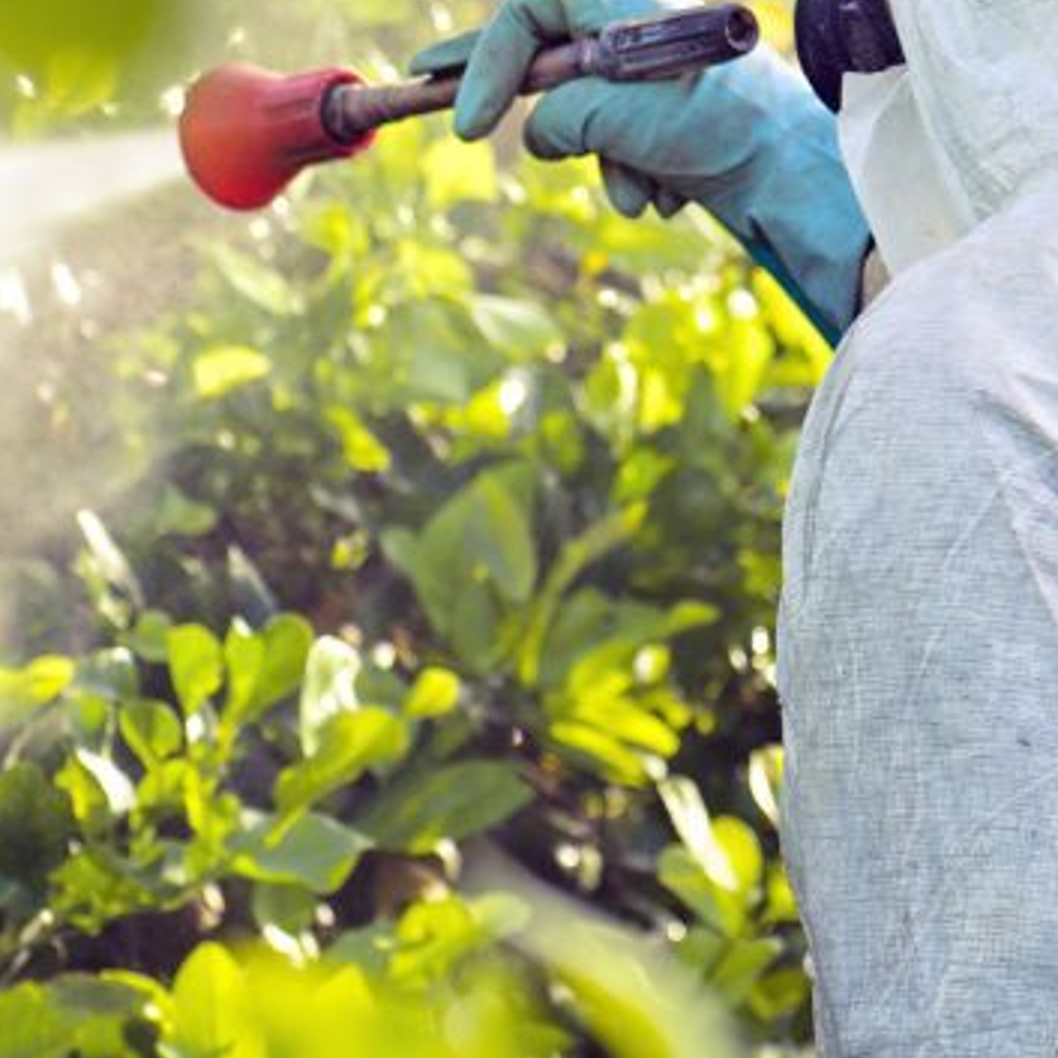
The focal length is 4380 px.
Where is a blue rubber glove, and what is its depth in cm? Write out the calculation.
Position in the image: (681, 136)
Edges: (484, 28), (867, 244)
Size in the image = √((867 − 484)² + (244 − 28)²) = 440 px
True size ≈ 22.9 cm
Depth = focal length × true size ÷ size in the image = 4380 × 22.9 ÷ 440 = 228.0 cm
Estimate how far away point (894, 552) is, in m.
1.702
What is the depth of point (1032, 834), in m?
1.639
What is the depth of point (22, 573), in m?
2.248
